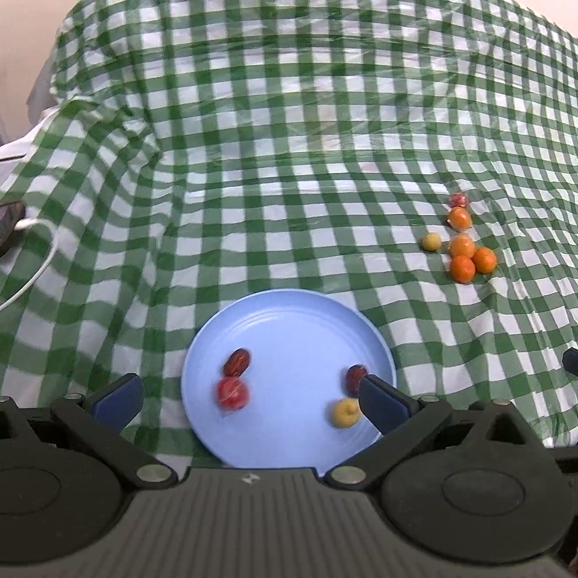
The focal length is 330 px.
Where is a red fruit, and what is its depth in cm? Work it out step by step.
Pixel: (234, 394)
Opposite edges: (233, 377), (233, 410)
Size in pixels = 410 − 377 = 33 px
Physical size ≈ 3.0 cm
Distance = focal length × physical size ÷ size in pixels = 330 × 3.0 ÷ 33 = 30.0 cm
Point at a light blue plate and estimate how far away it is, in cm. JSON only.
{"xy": [303, 340], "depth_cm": 33.7}
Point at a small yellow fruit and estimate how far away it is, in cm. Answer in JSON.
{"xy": [431, 241], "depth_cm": 41.1}
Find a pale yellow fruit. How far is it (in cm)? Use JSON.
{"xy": [345, 412], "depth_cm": 27.0}
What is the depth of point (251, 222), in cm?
46.6
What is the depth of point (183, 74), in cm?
47.3
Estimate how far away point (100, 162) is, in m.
0.394
